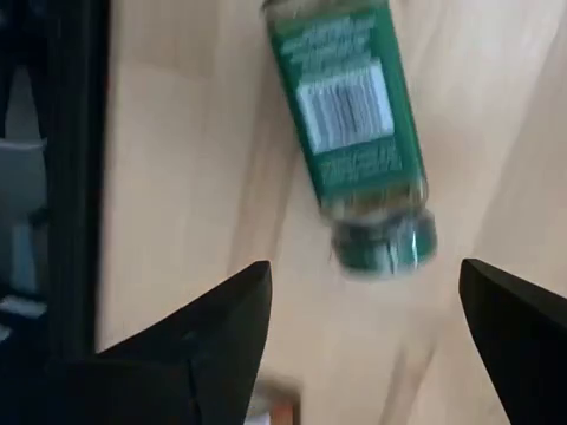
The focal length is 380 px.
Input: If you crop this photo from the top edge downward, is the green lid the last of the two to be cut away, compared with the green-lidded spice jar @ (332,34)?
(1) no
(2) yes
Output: 2
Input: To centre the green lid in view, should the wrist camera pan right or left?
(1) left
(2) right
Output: 2
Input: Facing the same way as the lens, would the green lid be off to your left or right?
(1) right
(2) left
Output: 1
